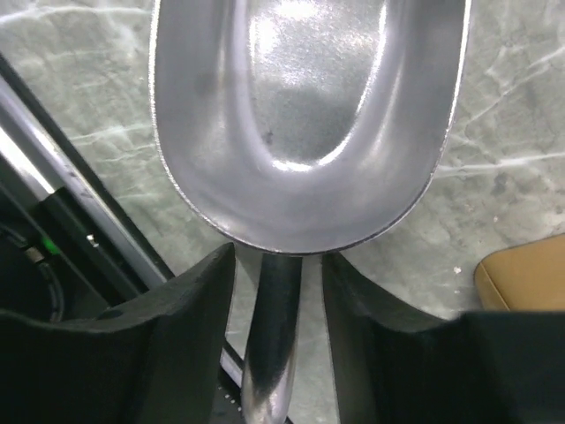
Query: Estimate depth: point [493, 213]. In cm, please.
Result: ~13.2cm
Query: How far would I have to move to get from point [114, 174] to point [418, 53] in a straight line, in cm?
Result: ~13.1cm
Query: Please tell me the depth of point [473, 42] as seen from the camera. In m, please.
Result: ~0.111m
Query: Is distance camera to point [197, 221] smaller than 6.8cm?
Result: No
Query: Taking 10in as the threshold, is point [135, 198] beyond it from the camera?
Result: No
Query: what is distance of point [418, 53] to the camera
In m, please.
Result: ~0.111m
